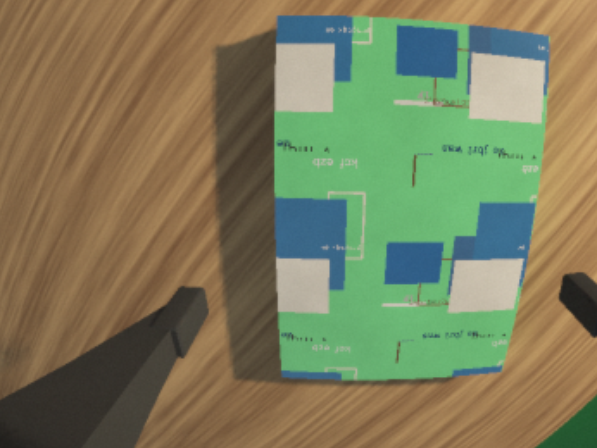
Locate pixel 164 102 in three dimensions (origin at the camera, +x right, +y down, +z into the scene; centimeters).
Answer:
(-7.9, -6.8, 22.1)

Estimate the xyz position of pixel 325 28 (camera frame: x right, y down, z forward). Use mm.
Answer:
(12, -95, 182)

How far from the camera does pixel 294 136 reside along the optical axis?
20.1cm

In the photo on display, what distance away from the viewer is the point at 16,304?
0.937ft

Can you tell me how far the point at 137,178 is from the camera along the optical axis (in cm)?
23.8

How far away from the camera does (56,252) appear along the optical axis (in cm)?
26.3

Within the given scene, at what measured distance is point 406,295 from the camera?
8.82 inches

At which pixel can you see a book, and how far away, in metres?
(402, 193), 0.205 metres

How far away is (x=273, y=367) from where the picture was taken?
0.272 metres

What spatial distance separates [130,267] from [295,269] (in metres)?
0.117

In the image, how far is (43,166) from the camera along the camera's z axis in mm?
243

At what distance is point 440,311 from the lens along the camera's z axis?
0.226m

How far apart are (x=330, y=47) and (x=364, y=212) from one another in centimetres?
8.7
